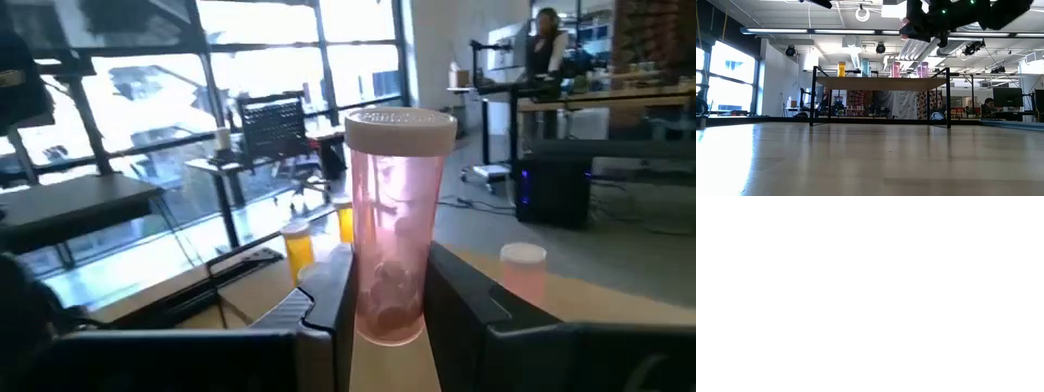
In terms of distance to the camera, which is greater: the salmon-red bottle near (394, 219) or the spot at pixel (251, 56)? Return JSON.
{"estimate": "spot at pixel (251, 56)"}
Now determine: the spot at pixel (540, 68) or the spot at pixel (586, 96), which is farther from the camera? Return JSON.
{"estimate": "spot at pixel (540, 68)"}
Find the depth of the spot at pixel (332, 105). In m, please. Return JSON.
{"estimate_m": 4.5}
